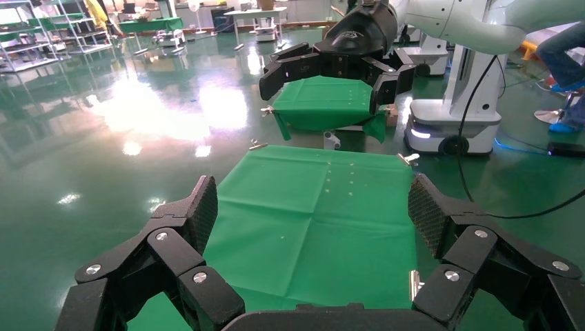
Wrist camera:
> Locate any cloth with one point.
(310, 227)
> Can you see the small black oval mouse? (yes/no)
No
